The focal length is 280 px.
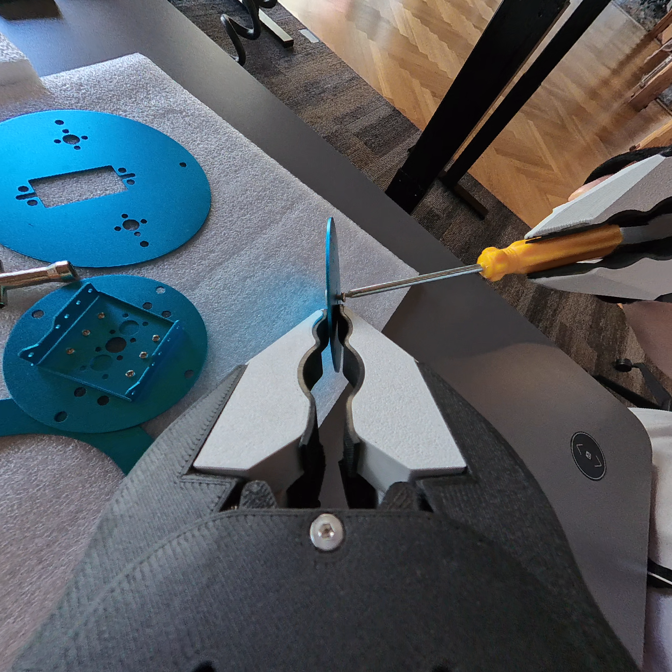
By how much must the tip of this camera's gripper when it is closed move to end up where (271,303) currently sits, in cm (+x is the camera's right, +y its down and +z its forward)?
(-4.0, -0.6, 2.5)

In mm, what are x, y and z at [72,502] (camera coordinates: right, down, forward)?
(-107, 68, 115)

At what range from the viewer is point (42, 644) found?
0.137 feet

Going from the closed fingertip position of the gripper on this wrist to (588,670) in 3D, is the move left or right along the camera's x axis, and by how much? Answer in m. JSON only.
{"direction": "right", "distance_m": 0.034}

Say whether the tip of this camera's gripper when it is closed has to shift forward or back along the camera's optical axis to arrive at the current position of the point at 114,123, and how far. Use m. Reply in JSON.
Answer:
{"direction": "forward", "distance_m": 0.034}

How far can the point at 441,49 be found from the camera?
2.247 metres

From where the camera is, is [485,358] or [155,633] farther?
[485,358]

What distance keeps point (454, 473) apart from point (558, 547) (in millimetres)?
20

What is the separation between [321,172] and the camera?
0.788 ft

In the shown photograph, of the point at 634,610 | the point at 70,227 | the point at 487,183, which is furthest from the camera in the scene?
the point at 487,183

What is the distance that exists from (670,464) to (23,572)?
43.0 centimetres

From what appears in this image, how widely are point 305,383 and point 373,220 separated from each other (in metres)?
0.188

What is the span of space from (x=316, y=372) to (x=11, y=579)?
133 mm

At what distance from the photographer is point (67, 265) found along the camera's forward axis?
0.139 meters

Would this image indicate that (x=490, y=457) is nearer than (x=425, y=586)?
No

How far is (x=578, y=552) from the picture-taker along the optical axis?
185mm

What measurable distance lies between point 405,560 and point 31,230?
0.713 feet

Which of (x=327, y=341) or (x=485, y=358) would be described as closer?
(x=327, y=341)

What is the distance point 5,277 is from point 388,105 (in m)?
2.087

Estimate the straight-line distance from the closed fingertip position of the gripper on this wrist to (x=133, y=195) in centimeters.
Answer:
14.4

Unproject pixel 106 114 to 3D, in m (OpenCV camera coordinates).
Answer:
(-0.152, -0.147, 0.188)

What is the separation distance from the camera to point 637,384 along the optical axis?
146.6 cm

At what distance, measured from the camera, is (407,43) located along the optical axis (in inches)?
81.89

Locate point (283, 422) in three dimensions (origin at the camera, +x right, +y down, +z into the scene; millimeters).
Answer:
(-14, 23, 75)

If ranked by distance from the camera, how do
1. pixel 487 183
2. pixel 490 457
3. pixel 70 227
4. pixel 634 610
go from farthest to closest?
pixel 487 183 > pixel 634 610 > pixel 70 227 > pixel 490 457

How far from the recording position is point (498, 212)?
5.377 ft

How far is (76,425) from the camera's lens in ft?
0.399
